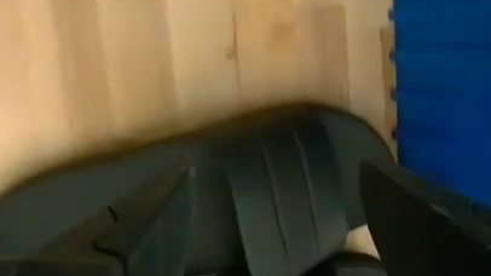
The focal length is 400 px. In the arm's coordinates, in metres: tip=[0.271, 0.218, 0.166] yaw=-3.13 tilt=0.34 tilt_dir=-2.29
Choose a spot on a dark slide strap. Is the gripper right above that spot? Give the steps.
Dark slide strap: pixel (282, 172)
Where the gripper would land: (206, 105)
Error right in the picture ≈ 0.037 m
Error up in the picture ≈ -0.034 m
Picture right, in the arm's axes = (cos(yaw), sin(yaw)) = (cos(-3.13), sin(-3.13)) = (-1.000, -0.012)
Picture up, in the arm's axes = (-sin(yaw), cos(yaw)) = (0.012, -1.000)
Move = error right * picture right + error up * picture up = 0.037 * (-1.000, -0.012) + (-0.034) * (0.012, -1.000) = (-0.037, 0.034) m
Target = tip + move = (0.271, 0.218) + (-0.037, 0.034) = (0.234, 0.252) m
Length of the move = sqrt((-0.037)^2 + 0.034^2) = 0.050 m
Lined up (within 0.02 m)? 0.050 >= 0.02, so no
